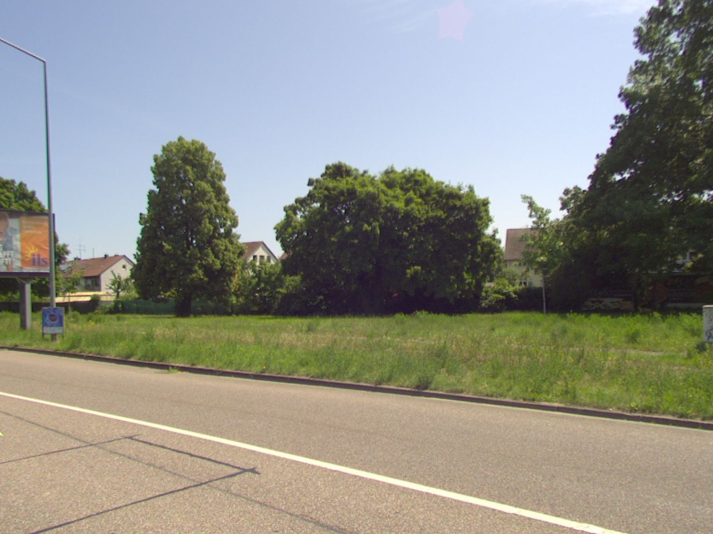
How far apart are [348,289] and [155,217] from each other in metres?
16.8

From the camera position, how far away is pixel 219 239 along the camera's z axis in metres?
51.4

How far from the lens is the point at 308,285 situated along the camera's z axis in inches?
1974

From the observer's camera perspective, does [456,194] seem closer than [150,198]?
Yes

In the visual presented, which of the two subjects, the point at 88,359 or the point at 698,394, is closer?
the point at 698,394

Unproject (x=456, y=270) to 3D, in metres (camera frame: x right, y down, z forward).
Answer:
(6.31, 0.20, 37.24)

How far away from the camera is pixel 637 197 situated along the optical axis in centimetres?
3296

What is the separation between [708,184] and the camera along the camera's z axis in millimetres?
29558

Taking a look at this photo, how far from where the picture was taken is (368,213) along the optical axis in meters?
35.9

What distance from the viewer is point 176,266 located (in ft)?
152

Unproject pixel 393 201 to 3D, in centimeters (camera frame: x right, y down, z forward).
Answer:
(230, -396, 3694)

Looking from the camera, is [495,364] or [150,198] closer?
[495,364]

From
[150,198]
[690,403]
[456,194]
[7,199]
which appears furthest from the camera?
[7,199]

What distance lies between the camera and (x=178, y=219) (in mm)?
48139

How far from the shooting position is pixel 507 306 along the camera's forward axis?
4675 cm

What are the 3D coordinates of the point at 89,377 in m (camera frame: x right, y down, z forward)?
(-5.81, 2.35, 12.39)

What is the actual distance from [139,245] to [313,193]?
1505 centimetres

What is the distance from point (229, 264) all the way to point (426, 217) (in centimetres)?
1854

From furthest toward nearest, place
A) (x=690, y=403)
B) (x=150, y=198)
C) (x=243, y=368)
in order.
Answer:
(x=150, y=198)
(x=243, y=368)
(x=690, y=403)

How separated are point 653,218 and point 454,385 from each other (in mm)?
25011

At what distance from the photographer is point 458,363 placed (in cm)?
1152

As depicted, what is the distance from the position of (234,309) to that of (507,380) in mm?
46673

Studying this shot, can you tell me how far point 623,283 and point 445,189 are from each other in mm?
15667
